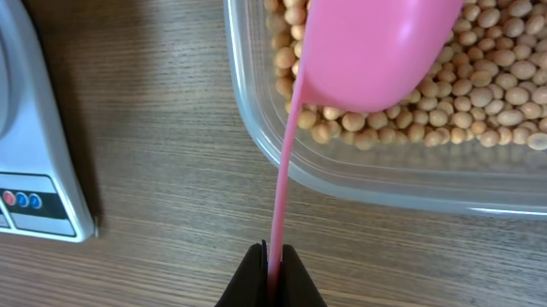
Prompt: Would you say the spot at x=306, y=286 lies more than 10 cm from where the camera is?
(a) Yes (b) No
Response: (b)

